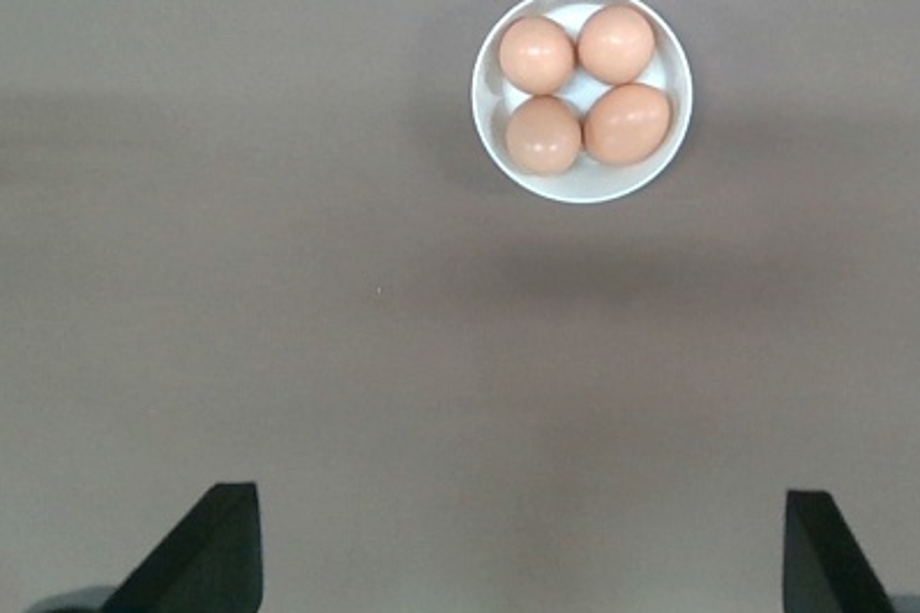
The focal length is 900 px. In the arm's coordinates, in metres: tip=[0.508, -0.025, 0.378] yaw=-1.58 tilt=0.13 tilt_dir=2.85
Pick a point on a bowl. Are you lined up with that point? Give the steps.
Bowl: at (591, 180)
Spot straight below the gripper: (585, 143)
Gap right in the picture ≈ 0.003 m
Gap up in the picture ≈ -0.021 m
Picture right, in the arm's axes = (cos(yaw), sin(yaw)) = (cos(-1.58), sin(-1.58)) = (-0.009, -1.000)
Picture up, in the arm's axes = (-sin(yaw), cos(yaw)) = (1.000, -0.009)
Move = gap right · picture right + gap up · picture up = 0.003 · (-0.009, -1.000) + (-0.021) · (1.000, -0.009) = (-0.021, -0.003) m
Goal = tip + move = (0.508, -0.025) + (-0.021, -0.003) = (0.487, -0.028) m
Length of the move = √((-0.021)² + (-0.003)²) = 0.021 m
Lined up (within 0.02 m)? 0.021 ≥ 0.02, so no
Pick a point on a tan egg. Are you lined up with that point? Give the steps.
Tan egg: at (616, 40)
Spot straight below the gripper: (585, 143)
Gap right in the picture ≈ 0.017 m
Gap up in the picture ≈ 0.059 m
Picture right, in the arm's axes = (cos(yaw), sin(yaw)) = (cos(-1.58), sin(-1.58)) = (-0.009, -1.000)
Picture up, in the arm's axes = (-sin(yaw), cos(yaw)) = (1.000, -0.009)
Move = gap right · picture right + gap up · picture up = 0.017 · (-0.009, -1.000) + 0.059 · (1.000, -0.009) = (0.059, -0.018) m
Goal = tip + move = (0.508, -0.025) + (0.059, -0.018) = (0.567, -0.043) m
Length of the move = √(0.059² + (-0.018)²) = 0.062 m
Lined up (within 0.02 m)? 0.062 ≥ 0.02, so no
